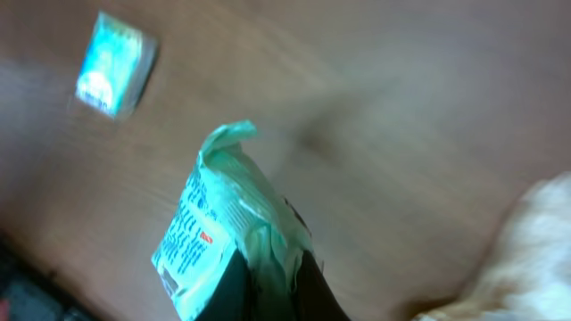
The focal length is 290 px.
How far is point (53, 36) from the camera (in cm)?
31.3
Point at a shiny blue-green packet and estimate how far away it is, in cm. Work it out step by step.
Pixel: (119, 57)
Endpoints: (86, 57), (146, 79)
Span in the image = √((146 − 86)² + (79 − 57)²) = 64 px
True span ≈ 6.0 cm
Depth = focal length × true span ÷ span in the image = 290 × 6.0 ÷ 64 = 27.2 cm
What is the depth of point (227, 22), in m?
0.28
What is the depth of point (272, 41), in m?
0.27
